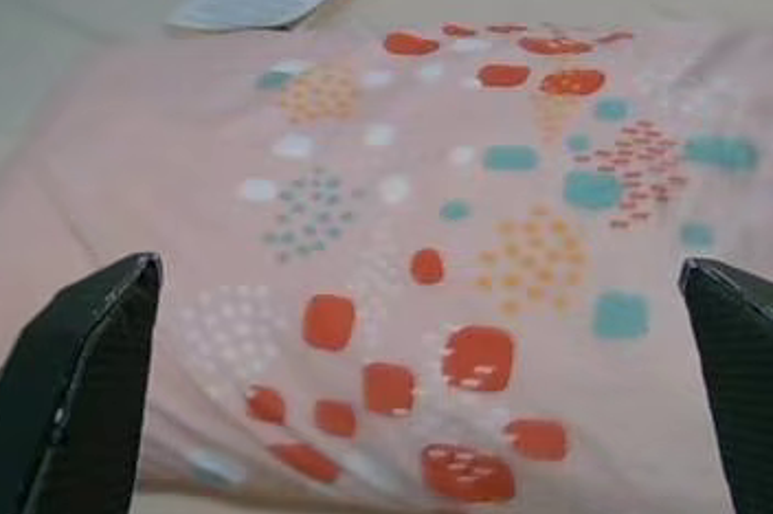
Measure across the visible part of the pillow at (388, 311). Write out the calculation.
True span ≈ 30.9 cm
Endpoints: (365, 510), (422, 31)
Span in the image = √((422 − 365)² + (510 − 31)²) = 482 px
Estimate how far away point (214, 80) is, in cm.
62.7
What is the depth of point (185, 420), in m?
0.492
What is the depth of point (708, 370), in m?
0.109
